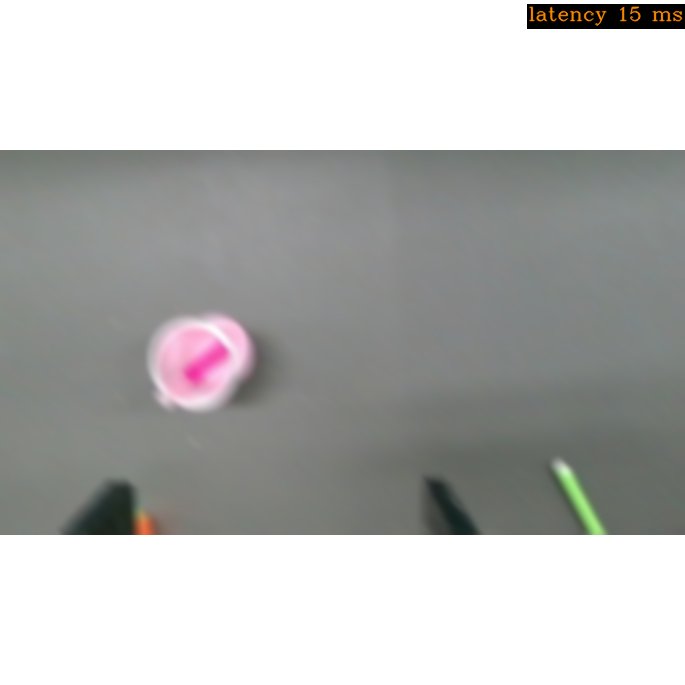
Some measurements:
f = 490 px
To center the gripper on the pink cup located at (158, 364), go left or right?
left
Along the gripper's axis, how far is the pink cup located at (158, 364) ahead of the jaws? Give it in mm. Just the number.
346
